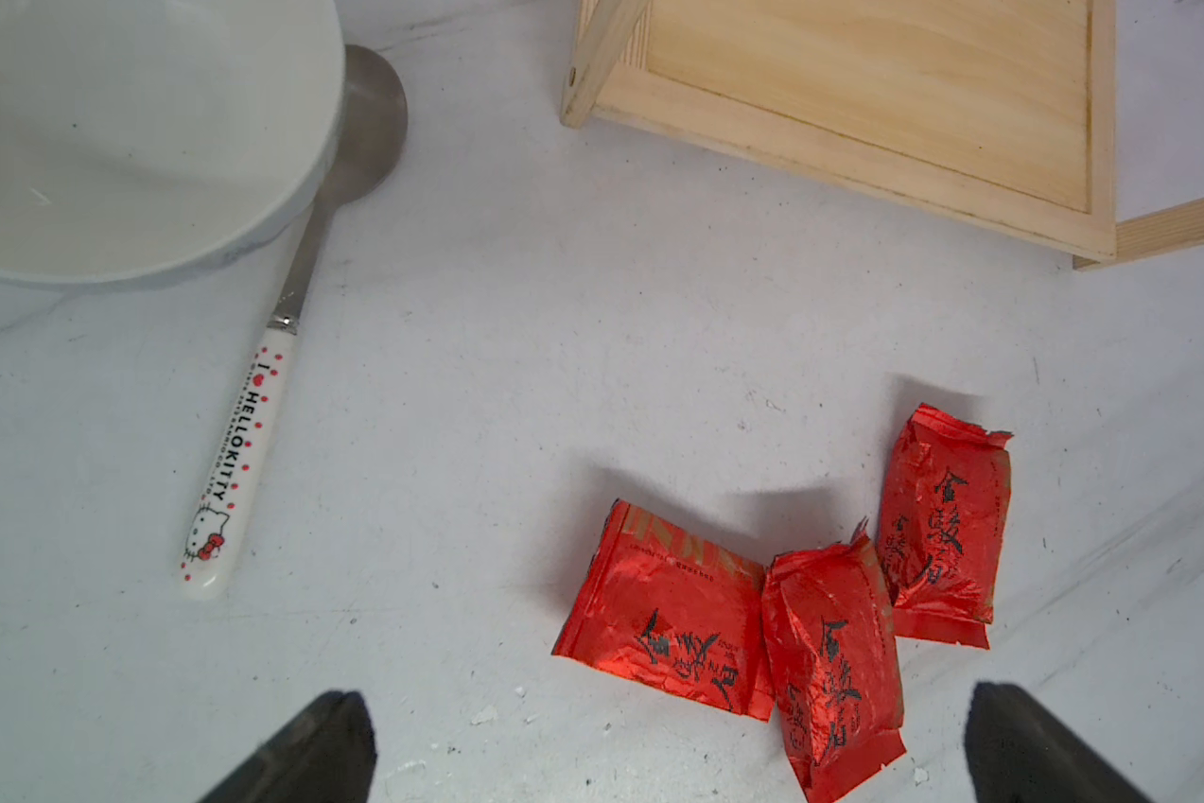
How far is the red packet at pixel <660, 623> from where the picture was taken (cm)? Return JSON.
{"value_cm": 23.4}

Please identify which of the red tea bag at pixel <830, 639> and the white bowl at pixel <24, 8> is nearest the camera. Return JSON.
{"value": "white bowl"}

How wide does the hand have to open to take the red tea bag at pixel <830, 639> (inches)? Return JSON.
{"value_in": 2.0}

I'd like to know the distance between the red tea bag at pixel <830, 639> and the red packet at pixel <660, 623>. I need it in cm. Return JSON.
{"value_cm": 6.7}

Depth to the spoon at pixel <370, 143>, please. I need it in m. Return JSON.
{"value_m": 0.221}

